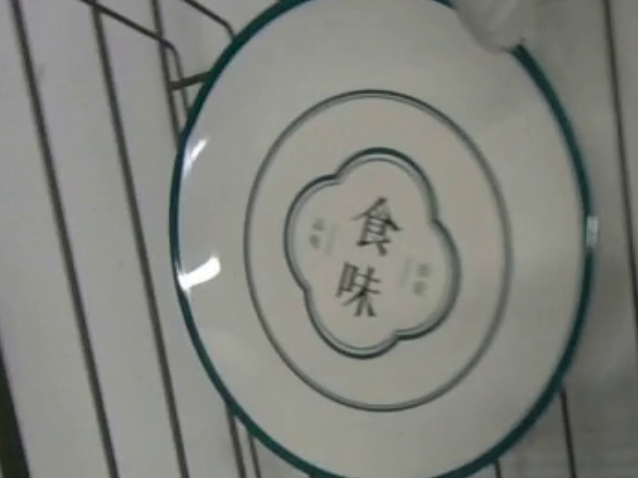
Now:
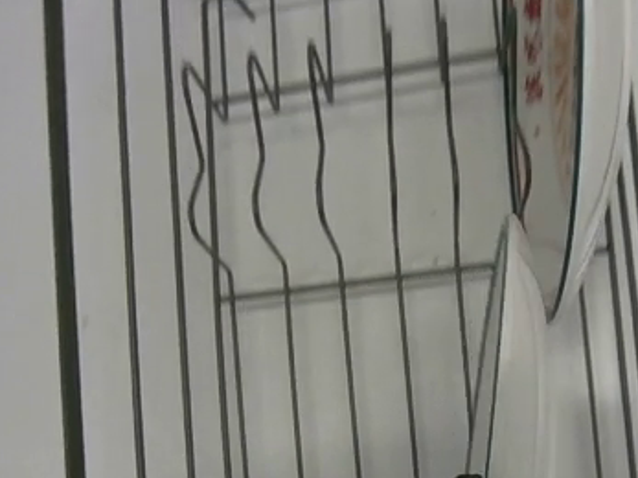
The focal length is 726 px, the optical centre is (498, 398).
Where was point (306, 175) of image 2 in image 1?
out of view
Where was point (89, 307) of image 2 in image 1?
[34, 51]
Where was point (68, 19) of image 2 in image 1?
out of view
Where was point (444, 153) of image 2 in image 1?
out of view
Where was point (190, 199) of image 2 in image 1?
out of view
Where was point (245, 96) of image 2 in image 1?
out of view
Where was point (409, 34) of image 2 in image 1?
out of view
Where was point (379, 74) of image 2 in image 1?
out of view
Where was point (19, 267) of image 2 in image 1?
out of view
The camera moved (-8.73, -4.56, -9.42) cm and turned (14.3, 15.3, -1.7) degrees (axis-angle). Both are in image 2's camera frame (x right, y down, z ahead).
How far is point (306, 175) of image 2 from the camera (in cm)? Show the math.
Match in image 1: out of view, so can't triangulate
Estimated depth ≈ 39.9 cm
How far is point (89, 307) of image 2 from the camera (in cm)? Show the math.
Match in image 1: (34, 51)
Lens distortion: too large to triangulate
Estimated depth ≈ 41.7 cm
